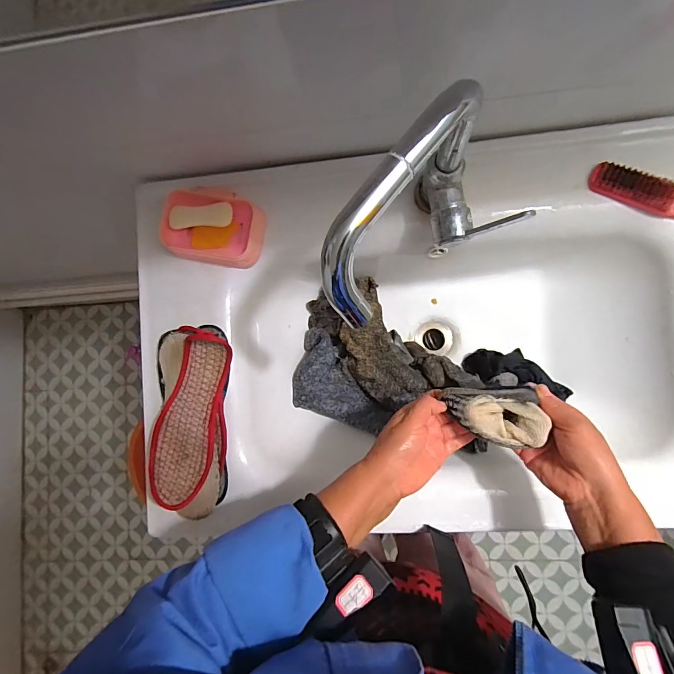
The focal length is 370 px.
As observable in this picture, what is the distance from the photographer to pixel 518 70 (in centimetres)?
55.1

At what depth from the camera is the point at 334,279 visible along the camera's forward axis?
10.46 inches

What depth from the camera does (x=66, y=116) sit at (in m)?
1.427

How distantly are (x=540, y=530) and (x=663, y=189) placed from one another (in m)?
0.406

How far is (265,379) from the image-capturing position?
530 millimetres

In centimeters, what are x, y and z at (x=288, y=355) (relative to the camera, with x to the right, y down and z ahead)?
(-7.4, 2.8, 56.2)

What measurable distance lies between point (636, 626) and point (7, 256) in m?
1.787

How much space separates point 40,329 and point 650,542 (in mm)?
1756

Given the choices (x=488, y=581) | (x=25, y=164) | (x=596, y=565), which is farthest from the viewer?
(x=25, y=164)

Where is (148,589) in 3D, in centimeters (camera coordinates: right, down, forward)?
(-13.8, 18.5, 27.5)

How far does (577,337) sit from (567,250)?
125mm

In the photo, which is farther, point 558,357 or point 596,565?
point 558,357

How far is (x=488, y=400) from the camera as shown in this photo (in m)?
0.375

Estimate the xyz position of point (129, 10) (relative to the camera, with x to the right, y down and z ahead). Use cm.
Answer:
(-82.8, -130.3, 149.7)

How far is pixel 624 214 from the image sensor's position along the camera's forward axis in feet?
1.407

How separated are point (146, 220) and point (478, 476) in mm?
562

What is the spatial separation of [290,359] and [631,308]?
18.29 inches

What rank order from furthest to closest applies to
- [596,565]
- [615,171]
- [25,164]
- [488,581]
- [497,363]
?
[25,164] → [488,581] → [497,363] → [615,171] → [596,565]

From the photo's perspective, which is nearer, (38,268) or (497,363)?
(497,363)

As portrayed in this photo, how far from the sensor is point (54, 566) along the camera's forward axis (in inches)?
49.41

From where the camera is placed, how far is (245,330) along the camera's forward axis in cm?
51.8

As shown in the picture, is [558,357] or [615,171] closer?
[615,171]

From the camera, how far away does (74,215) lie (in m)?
1.508
